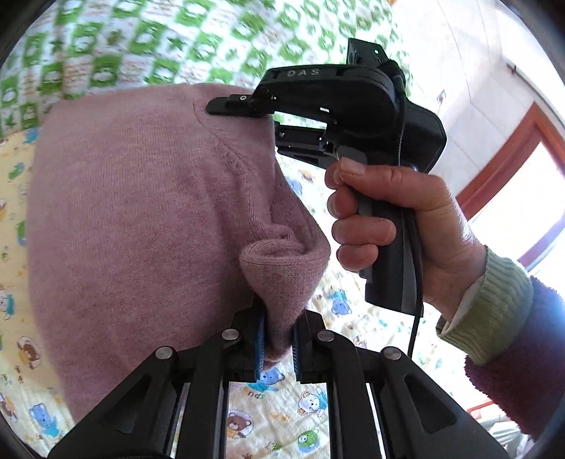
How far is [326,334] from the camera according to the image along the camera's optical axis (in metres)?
0.075

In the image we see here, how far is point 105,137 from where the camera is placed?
0.091m

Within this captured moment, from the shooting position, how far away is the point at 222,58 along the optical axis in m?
0.195

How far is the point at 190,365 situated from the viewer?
6.2cm

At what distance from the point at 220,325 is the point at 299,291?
0.048 m

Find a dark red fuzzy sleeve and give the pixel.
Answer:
(523, 353)

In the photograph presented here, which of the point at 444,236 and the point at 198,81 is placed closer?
the point at 444,236

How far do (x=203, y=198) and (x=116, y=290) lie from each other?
69 millimetres

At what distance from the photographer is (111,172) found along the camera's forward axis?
0.299 feet

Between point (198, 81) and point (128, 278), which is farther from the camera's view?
point (198, 81)

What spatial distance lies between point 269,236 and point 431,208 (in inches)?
3.44

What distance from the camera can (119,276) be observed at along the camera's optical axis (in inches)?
3.38

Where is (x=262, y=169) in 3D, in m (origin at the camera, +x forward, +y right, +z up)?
(0.126, -0.010, 0.040)

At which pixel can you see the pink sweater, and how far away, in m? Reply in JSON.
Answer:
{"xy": [141, 212], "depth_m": 0.097}

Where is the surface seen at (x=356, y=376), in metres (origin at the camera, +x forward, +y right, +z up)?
(0.051, 0.023, -0.041)

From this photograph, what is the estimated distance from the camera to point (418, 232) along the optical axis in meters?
0.102

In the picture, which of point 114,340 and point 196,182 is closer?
point 114,340

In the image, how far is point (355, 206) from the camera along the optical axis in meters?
0.116

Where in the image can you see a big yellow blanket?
(353, 318)

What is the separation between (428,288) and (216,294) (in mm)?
118
